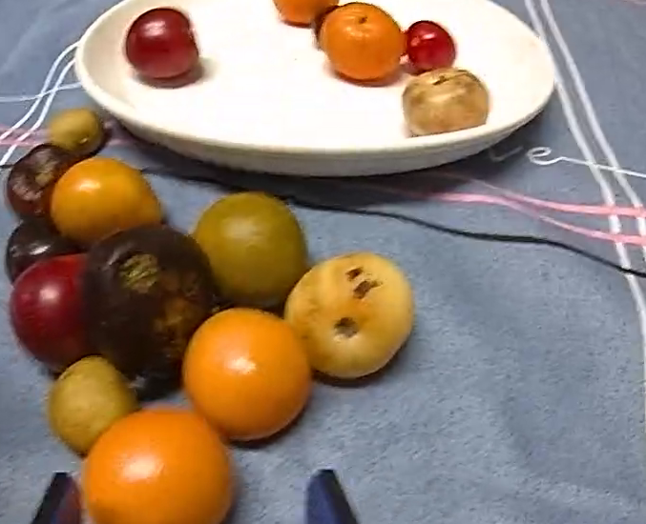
Measured from the camera, the point at <41, 158> is 0.234m away.
The difference in camera distance, the point at <21, 103> minus the point at <0, 493>, is 0.168m.
The depth at the point at <457, 288> is 0.206m.
Seen from the camera, the point at <523, 329> lies further off than the point at <457, 453> by about 0.031m.
distance from the point at <21, 103> to the point at <0, 493> is roughly 0.252m
From the lens, the point at <133, 283> is about 0.152m away.
The distance from the point at <133, 283> to the point at <457, 453> is 0.105m.
